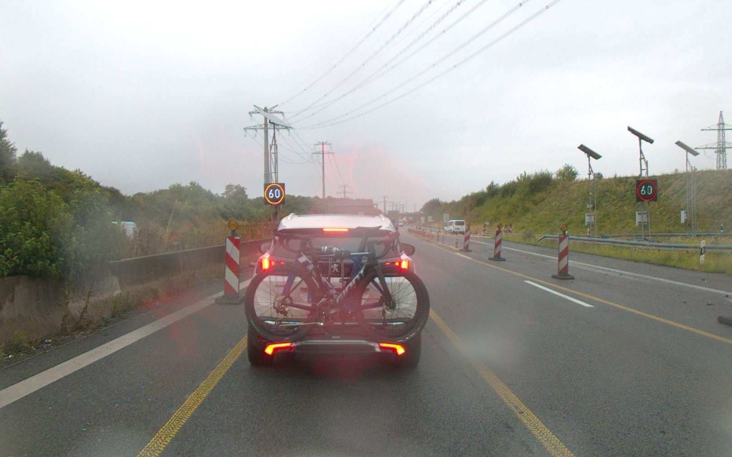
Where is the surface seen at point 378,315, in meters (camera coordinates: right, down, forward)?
(0.12, 0.80, 7.09)

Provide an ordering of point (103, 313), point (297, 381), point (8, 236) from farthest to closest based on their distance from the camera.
point (103, 313) > point (8, 236) > point (297, 381)

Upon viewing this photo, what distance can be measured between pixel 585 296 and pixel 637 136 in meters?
27.9

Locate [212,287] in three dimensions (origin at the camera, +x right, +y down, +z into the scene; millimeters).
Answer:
(-3505, 1283, 16683)

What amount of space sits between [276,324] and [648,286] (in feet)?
45.3

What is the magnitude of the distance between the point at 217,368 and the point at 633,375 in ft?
13.9

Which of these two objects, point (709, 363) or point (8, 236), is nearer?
point (709, 363)

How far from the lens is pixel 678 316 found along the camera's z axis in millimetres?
12256

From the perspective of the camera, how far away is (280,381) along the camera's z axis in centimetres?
626

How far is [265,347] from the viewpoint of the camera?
654 centimetres

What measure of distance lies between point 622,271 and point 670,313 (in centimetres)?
1109

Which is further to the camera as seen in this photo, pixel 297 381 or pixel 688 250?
pixel 688 250

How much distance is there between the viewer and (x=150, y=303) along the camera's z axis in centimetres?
1283

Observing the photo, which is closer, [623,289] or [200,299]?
[200,299]

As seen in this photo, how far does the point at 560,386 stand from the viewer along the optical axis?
684 centimetres

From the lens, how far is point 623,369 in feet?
25.3

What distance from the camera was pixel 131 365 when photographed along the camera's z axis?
303 inches

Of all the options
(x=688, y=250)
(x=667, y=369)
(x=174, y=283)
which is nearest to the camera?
(x=667, y=369)

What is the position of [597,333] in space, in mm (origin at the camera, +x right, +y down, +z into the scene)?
(3253, 1399, 10331)

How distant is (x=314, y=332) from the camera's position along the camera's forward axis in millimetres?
6489

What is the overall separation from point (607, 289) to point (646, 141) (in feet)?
84.9

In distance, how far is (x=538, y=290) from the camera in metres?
16.7

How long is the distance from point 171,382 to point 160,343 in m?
2.18
